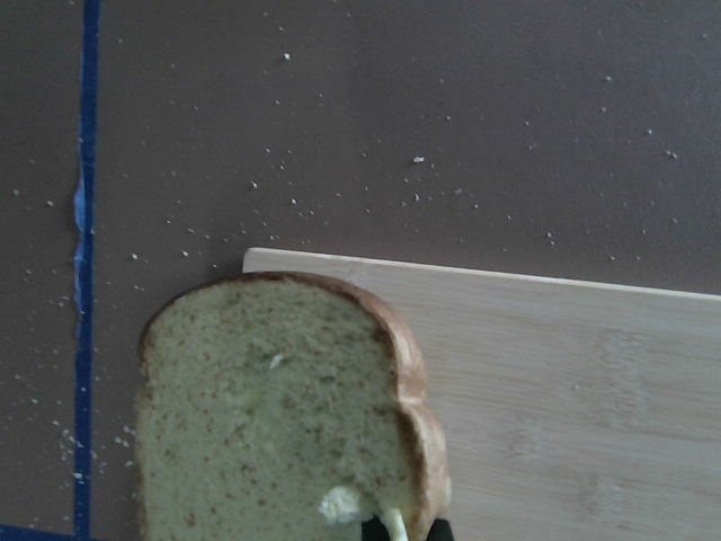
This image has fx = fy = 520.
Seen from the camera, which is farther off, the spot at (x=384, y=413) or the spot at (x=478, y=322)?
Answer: spot at (x=478, y=322)
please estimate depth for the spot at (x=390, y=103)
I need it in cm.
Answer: 23.8
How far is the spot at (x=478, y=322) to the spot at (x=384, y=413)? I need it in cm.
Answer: 8.0
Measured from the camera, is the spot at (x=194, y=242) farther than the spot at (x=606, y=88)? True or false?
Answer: True
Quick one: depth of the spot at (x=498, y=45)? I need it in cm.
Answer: 22.8
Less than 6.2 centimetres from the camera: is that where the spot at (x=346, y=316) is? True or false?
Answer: False
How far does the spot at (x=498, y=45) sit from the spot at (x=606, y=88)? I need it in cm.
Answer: 4.9
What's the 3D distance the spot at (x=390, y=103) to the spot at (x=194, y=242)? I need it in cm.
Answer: 11.6
